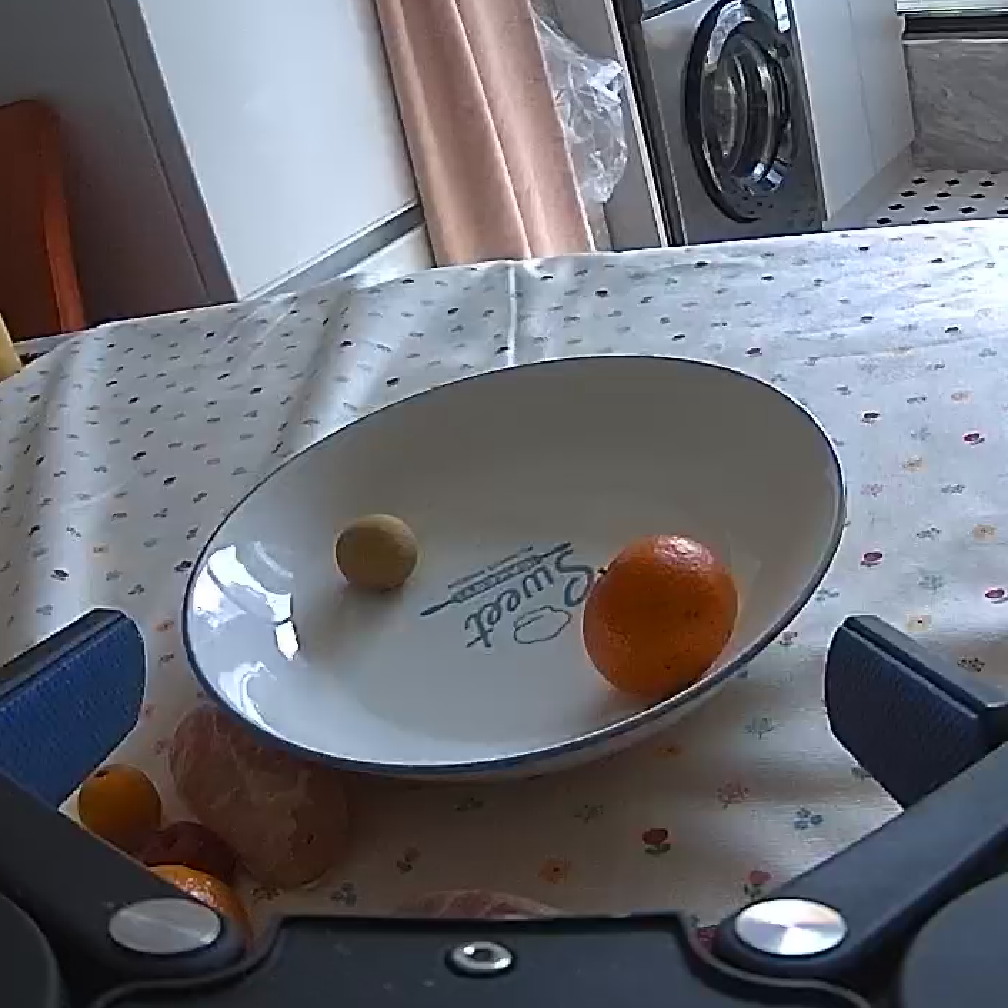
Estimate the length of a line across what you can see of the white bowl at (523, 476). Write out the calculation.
Actual size ≈ 19.8 cm
Edges: (188, 659), (841, 485)
Size in the image = sqrt((841 - 188)^2 + (659 - 485)^2) = 676 px
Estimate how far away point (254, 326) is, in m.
0.668
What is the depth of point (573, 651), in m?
0.313
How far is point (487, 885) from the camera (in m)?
0.245
